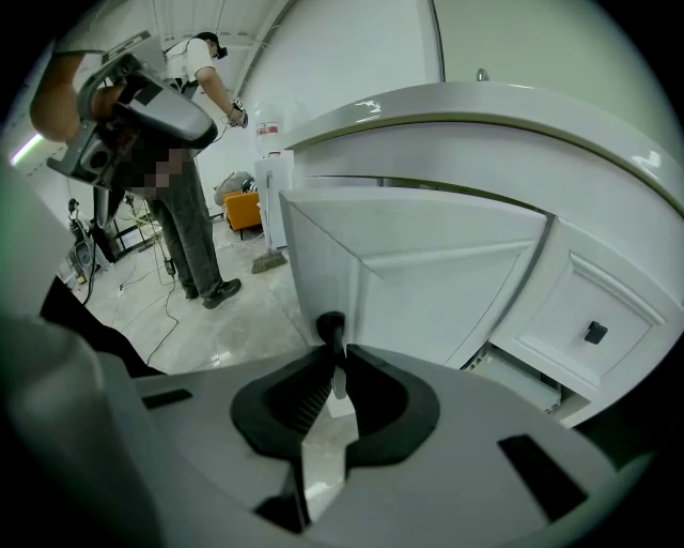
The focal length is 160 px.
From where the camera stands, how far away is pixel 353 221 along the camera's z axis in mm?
87

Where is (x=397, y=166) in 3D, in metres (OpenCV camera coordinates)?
(0.097, -0.176, 0.243)

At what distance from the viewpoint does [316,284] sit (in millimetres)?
101

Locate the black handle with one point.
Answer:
[331, 330]

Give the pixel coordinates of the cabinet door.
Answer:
[428, 272]

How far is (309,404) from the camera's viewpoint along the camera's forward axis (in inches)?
3.08

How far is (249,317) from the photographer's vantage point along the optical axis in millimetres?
821

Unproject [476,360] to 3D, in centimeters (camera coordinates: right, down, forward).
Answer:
(29.7, 20.1, 26.3)

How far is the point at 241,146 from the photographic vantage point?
2683 millimetres

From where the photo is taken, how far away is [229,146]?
8.420ft

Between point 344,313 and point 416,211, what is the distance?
8.0cm

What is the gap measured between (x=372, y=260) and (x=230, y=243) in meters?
2.207

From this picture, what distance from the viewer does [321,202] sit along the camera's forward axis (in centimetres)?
8.1

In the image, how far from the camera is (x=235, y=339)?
69.1 cm

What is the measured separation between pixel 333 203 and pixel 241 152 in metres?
4.258

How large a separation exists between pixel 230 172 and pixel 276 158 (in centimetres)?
276.8

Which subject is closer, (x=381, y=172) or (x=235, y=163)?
(x=381, y=172)

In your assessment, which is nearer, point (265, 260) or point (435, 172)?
point (435, 172)

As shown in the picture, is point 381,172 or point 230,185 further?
point 230,185
